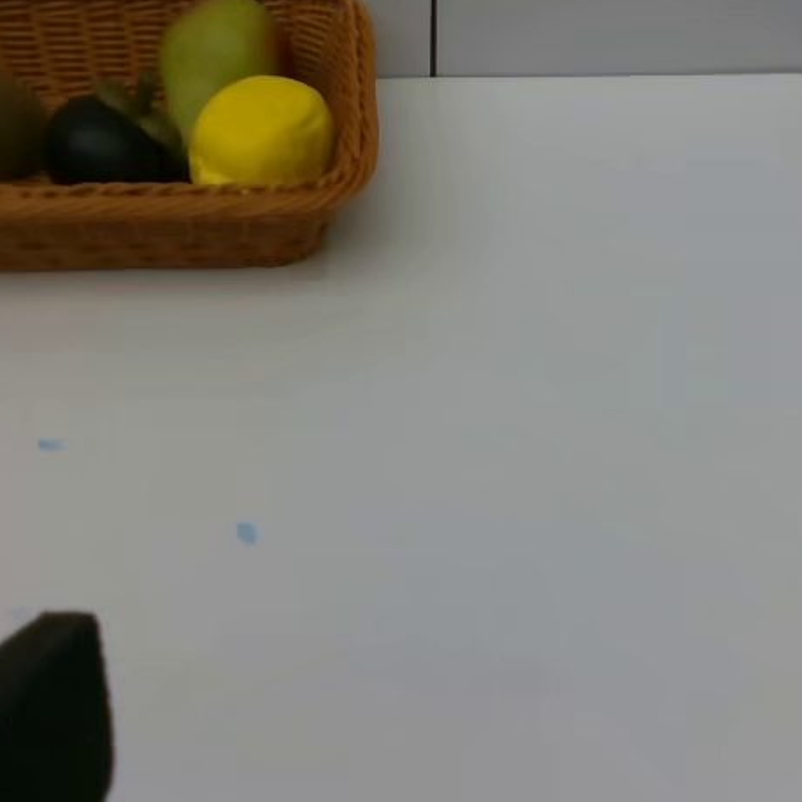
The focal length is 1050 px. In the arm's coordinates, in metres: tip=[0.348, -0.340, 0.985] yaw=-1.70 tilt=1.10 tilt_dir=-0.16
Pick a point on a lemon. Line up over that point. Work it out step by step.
Lemon: pixel (264, 130)
Where the gripper would land: below the picture
Error right in the picture: about -0.086 m
Error up in the picture: about 0.369 m
Picture right, in the arm's axes = (cos(yaw), sin(yaw)) = (cos(-1.70), sin(-1.70)) = (-0.129, -0.992)
Picture up, in the arm's axes = (-sin(yaw), cos(yaw)) = (0.992, -0.129)
Move = error right * picture right + error up * picture up = -0.086 * (-0.129, -0.992) + 0.369 * (0.992, -0.129) = (0.377, 0.038) m
New position = tip + move = (0.348, -0.340) + (0.377, 0.038) = (0.725, -0.302) m
Length of the move = sqrt(0.377^2 + 0.038^2) = 0.379 m
Lined up before moving (within 0.02 m)? 0.379 >= 0.02, so no
